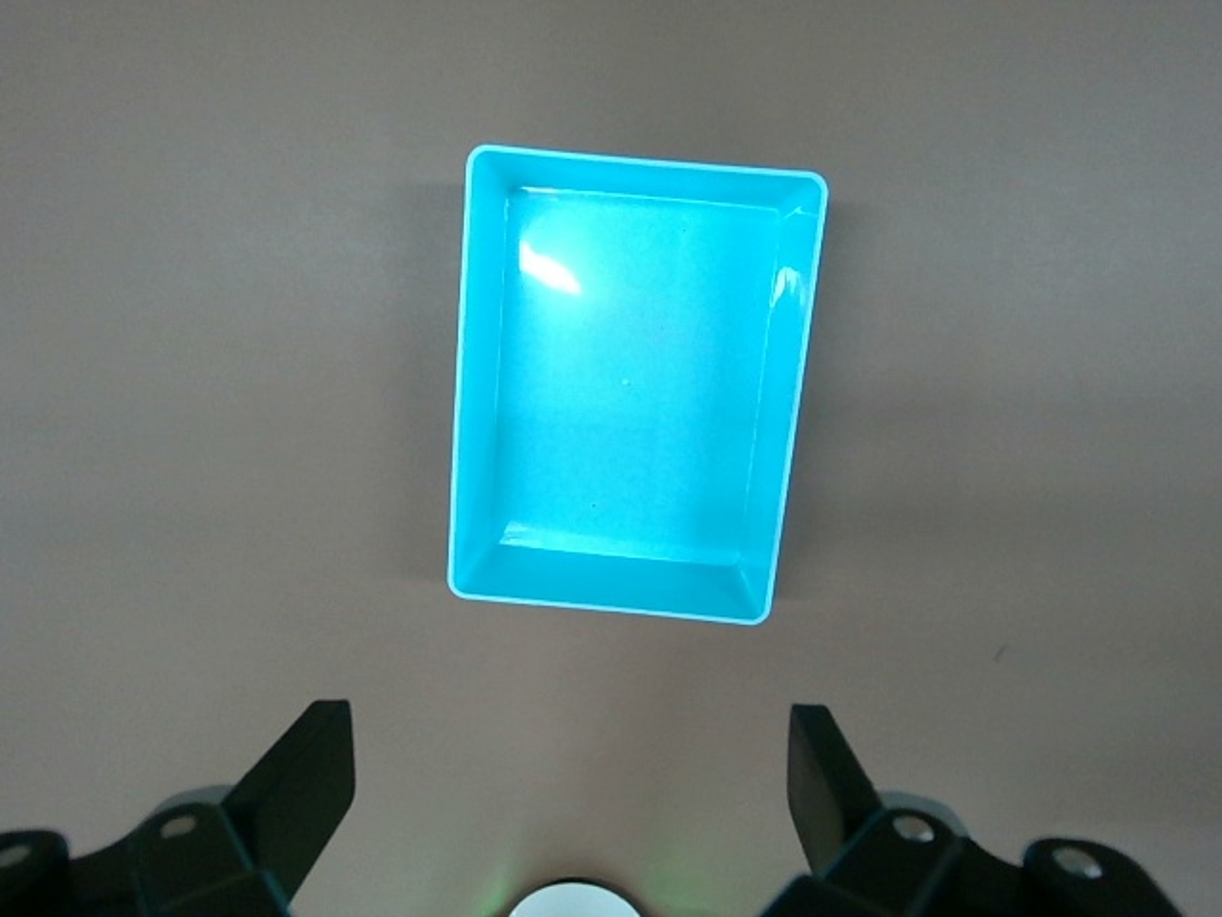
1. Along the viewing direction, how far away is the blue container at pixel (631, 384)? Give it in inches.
about 24.4 in
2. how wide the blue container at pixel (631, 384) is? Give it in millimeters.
about 245 mm
